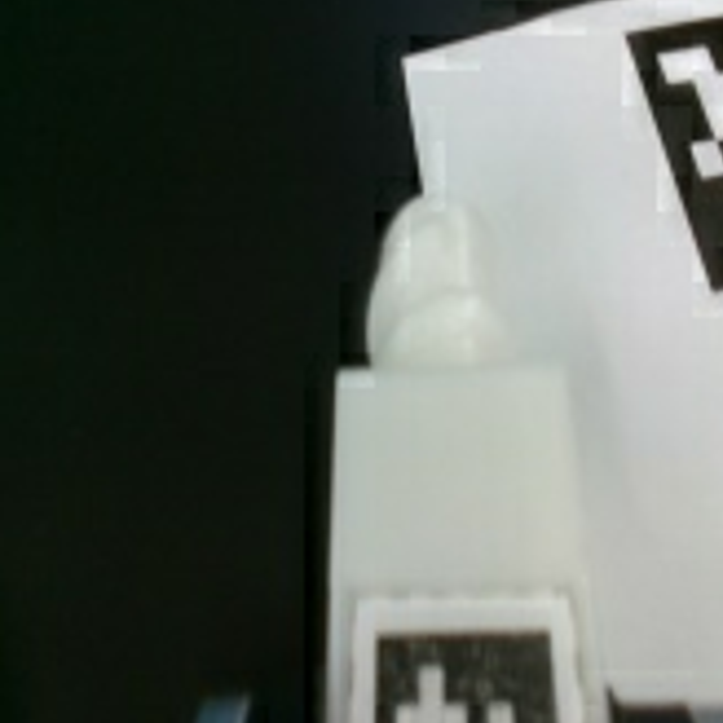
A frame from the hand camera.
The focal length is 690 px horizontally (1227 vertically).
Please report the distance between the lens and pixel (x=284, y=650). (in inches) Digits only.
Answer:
4.4
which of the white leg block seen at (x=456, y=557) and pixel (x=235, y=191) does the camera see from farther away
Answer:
pixel (x=235, y=191)
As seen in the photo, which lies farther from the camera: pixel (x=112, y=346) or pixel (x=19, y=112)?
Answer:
pixel (x=19, y=112)
